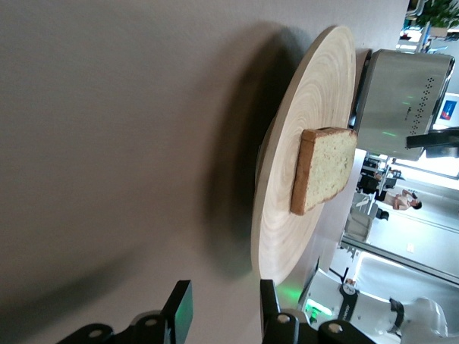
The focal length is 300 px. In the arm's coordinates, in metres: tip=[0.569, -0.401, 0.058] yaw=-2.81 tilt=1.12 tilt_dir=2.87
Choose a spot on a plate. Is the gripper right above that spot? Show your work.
Plate: at (303, 114)
Where the gripper would land: (151, 257)
Error right in the picture: about 0.187 m
Error up in the picture: about 0.034 m
Picture right, in the arm's axes = (cos(yaw), sin(yaw)) = (cos(-2.81), sin(-2.81)) = (-0.946, -0.326)
Picture up, in the arm's axes = (-sin(yaw), cos(yaw)) = (0.326, -0.946)
Move = error right * picture right + error up * picture up = 0.187 * (-0.946, -0.326) + 0.034 * (0.326, -0.946) = (-0.166, -0.093) m
New position = tip + move = (0.569, -0.401) + (-0.166, -0.093) = (0.403, -0.494) m
Length of the move = sqrt((-0.166)^2 + (-0.093)^2) = 0.190 m
Lined up (within 0.02 m)? 0.190 >= 0.02, so no
